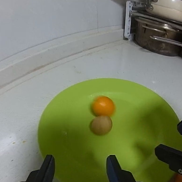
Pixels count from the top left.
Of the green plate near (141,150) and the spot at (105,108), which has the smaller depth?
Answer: green plate near (141,150)
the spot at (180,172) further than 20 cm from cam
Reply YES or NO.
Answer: NO
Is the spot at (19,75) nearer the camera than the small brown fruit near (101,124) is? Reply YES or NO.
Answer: NO
